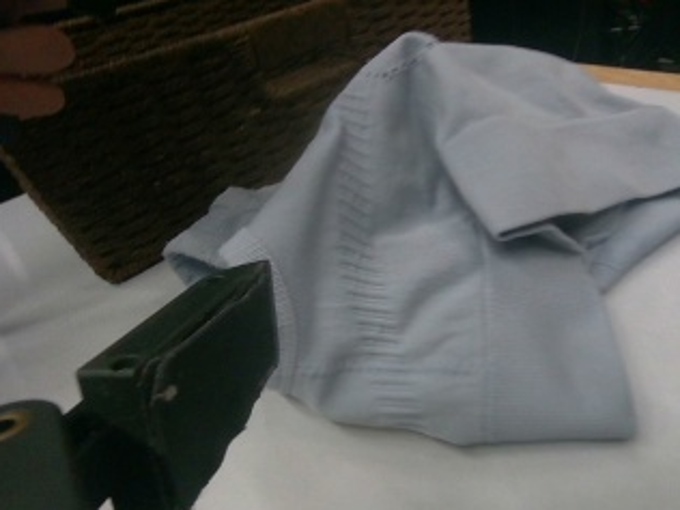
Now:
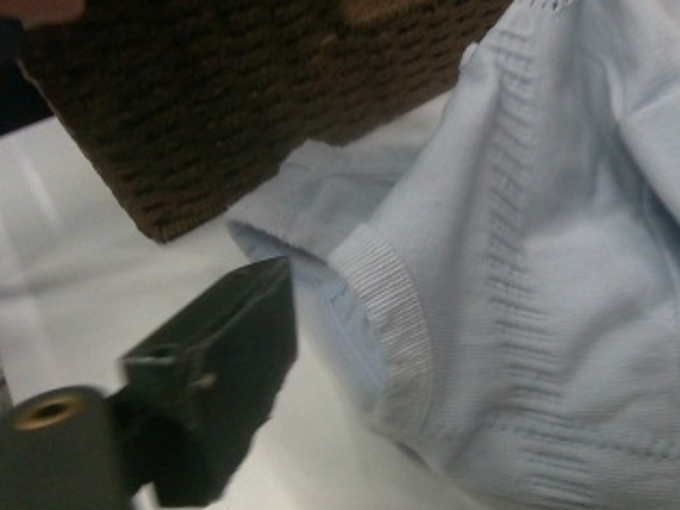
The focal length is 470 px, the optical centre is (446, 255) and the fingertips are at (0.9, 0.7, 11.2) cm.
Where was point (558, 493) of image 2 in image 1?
[396, 410]
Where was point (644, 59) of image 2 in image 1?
[447, 105]
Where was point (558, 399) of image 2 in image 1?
[396, 344]
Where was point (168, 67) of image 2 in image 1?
[118, 140]
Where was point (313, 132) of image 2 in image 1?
[245, 185]
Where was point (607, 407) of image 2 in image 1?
[429, 345]
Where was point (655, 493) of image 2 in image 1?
[459, 399]
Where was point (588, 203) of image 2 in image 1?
[430, 210]
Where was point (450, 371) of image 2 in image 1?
[311, 327]
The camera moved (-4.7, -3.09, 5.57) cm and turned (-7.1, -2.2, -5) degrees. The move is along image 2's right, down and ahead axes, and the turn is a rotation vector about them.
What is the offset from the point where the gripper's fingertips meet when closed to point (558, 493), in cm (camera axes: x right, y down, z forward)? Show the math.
Same point in image 1: (396, 410)
Lens distortion: small
Corrected for the turn = (396, 410) rotated by (7.1, 2.2, 5) degrees = (405, 343)
Parallax in x = 405 − 558 = -153 px
Pixels from centre = 405 − 446 = -41 px
Depth = (focal length × move right − pixels from centre × move ahead) ÷ parallax = (470 × (-4.7) − (-41) × 5.57) ÷ (-153) = (-2209 − (-228.37)) ÷ (-153) = -1980.63 ÷ (-153) = 12.9 cm
Right of the camera = (x − centre x) × depth ÷ focal length = (558 − 446) × 12.9 ÷ 470 = 3.1 cm
Down from the camera = (y − centre y) × depth ÷ focal length = (493 − 255) × 12.9 ÷ 470 = 6.5 cm
From the fingertips = (right, down, depth) − fingertips = (3.1, 6.5, 12.9) − (0.9, 0.7, 11.2) = (2.2, 5.8, 1.7) cm
Would closing now pinch that exact spot? no
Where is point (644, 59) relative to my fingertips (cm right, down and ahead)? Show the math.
Same point in image 1: (447, 105)
Lens distortion: small
Corrected for the turn = (447, 105) rotated by (7.1, 2.2, 5) degrees = (482, 39)
Parallax in x = 482 − 644 = -162 px
Pixels from centre = 482 − 446 = 36 px
Depth = (focal length × move right − pixels from centre × move ahead) ÷ parallax = (470 × (-4.7) − 36 × 5.57) ÷ (-162) = (-2209 − 200.52) ÷ (-162) = -2409.52 ÷ (-162) = 14.9 cm
Right of the camera = (x − centre x) × depth ÷ focal length = (644 − 446) × 14.9 ÷ 470 = 6.3 cm
Down from the camera = (y − centre y) × depth ÷ focal length = (59 − 255) × 14.9 ÷ 470 = -6.2 cm
From the fingertips = (right, down, depth) − fingertips = (6.3, -6.2, 14.9) − (0.9, 0.7, 11.2) = (5.4, -6.9, 3.7) cm
Would closing now pinch that exact spot? no
